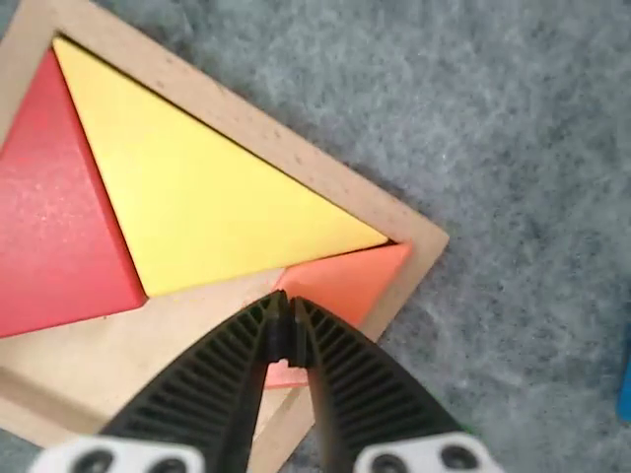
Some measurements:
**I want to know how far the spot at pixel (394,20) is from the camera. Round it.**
12 cm

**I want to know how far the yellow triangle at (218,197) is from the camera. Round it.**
12 cm

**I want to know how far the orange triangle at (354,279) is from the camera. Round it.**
12 cm

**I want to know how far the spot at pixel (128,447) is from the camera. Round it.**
7 cm

